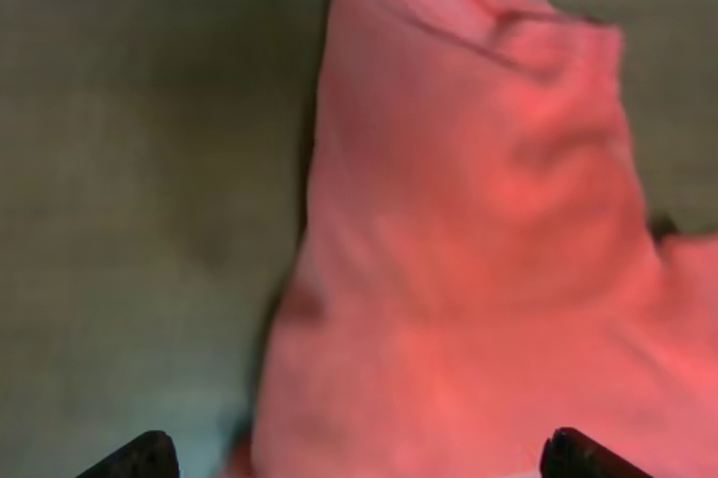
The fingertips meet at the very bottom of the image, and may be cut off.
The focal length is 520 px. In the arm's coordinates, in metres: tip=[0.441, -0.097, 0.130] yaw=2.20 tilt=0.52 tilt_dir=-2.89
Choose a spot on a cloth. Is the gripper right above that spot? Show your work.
Cloth: pixel (493, 319)
Spot straight below the gripper: (293, 358)
Error right in the image ≈ 0.093 m
Error up in the image ≈ 0.016 m
Image right, in the arm's axes = (cos(yaw), sin(yaw)) = (cos(2.20), sin(2.20)) = (-0.589, 0.808)
Image up, in the arm's axes = (-sin(yaw), cos(yaw)) = (-0.808, -0.589)
Move = error right * image right + error up * image up = 0.093 * (-0.589, 0.808) + 0.016 * (-0.808, -0.589) = (-0.068, 0.066) m
Target = tip + move = (0.441, -0.097) + (-0.068, 0.066) = (0.373, -0.031) m
Distance to move = sqrt((-0.068)^2 + 0.066^2) = 0.095 m
Lined up (within 0.02 m)? 0.095 >= 0.02, so no
